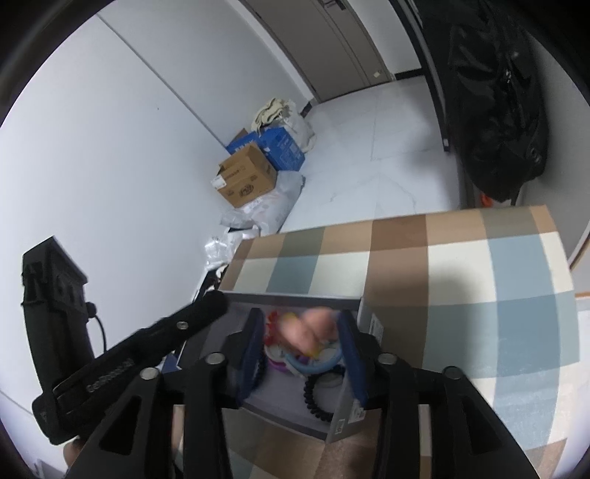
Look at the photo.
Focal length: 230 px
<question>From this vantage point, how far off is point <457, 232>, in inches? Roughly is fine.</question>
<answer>Maybe 7 inches.</answer>
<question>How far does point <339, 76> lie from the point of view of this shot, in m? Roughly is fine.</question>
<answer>I'd say 1.70 meters.</answer>
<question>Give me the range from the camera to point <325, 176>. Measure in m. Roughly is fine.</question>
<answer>1.14 meters from the camera.</answer>
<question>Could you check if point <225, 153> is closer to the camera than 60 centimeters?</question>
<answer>no</answer>
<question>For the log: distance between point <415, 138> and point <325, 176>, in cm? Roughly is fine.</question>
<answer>Just about 53 centimeters.</answer>
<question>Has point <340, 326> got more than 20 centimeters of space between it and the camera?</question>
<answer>no</answer>
